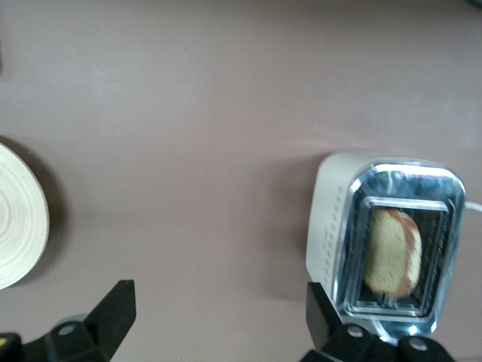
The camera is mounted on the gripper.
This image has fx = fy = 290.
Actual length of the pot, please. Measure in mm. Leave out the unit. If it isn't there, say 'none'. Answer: none
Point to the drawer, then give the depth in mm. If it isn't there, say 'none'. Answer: none
